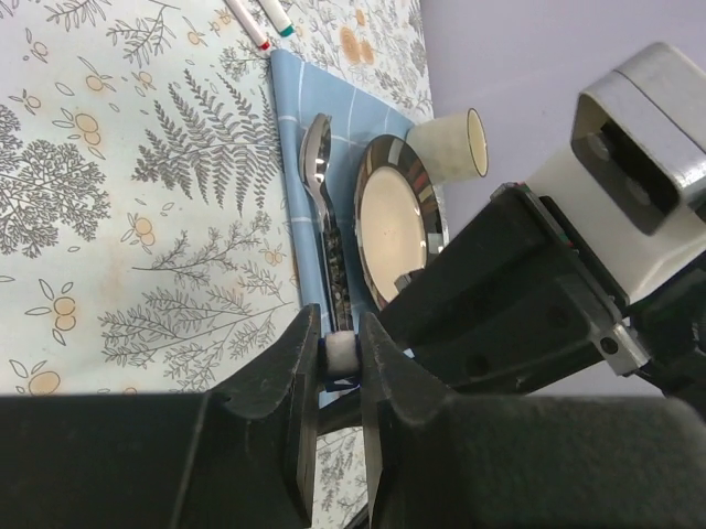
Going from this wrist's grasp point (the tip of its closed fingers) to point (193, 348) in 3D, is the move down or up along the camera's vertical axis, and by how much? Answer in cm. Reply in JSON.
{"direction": "down", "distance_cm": 3.2}

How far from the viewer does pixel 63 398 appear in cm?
3.4

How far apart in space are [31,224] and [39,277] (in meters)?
0.025

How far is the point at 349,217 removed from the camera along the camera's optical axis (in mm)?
413

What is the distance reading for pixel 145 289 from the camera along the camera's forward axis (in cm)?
24.3

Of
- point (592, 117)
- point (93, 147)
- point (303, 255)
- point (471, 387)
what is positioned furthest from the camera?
point (303, 255)

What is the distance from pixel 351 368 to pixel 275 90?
0.295 m

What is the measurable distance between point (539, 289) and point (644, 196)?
4.2 centimetres

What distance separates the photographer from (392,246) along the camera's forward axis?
1.599ft

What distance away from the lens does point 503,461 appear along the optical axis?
0.101 feet

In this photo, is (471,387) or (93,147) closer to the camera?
(471,387)

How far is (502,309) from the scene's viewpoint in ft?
0.502

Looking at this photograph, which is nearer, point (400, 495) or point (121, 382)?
point (400, 495)

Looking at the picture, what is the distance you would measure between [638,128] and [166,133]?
24.6cm

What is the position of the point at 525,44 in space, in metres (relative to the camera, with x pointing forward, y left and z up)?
(0.648, -0.274, 0.339)

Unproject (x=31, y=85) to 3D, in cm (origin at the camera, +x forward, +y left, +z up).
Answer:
(20.4, 14.9, 8.7)

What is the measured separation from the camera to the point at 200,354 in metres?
0.271

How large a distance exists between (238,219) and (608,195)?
23.4cm

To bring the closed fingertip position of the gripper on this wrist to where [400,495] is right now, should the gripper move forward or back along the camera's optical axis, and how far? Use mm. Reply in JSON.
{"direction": "back", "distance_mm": 91}

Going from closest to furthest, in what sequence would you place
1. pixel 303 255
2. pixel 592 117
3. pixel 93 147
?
pixel 592 117 < pixel 93 147 < pixel 303 255

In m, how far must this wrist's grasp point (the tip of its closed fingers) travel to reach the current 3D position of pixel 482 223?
0.062

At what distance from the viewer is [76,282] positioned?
0.699 feet

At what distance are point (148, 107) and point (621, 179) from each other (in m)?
0.247

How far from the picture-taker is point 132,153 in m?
0.244

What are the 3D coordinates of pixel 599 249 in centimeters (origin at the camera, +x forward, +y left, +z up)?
(14.8, -8.8, 0.7)

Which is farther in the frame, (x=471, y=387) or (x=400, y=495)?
(x=471, y=387)

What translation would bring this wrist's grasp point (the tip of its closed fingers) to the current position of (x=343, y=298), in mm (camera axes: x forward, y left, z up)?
(244, -1, -9)
